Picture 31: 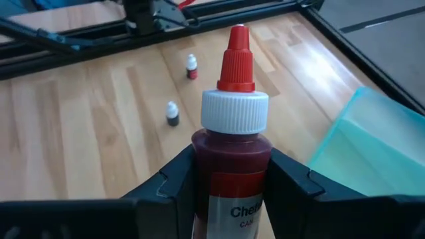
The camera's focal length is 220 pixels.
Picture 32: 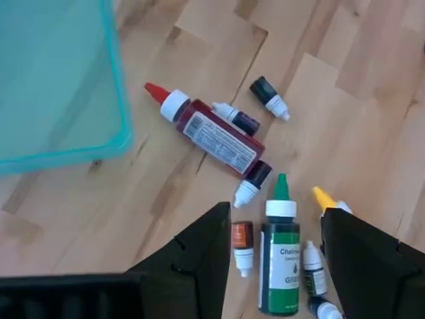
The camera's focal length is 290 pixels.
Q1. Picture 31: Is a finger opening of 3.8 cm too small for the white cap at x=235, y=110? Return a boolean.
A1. False

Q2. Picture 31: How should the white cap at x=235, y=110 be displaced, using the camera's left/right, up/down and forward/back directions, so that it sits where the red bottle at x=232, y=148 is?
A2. Left by 0.1 cm; down by 1.5 cm; forward by 0.2 cm.

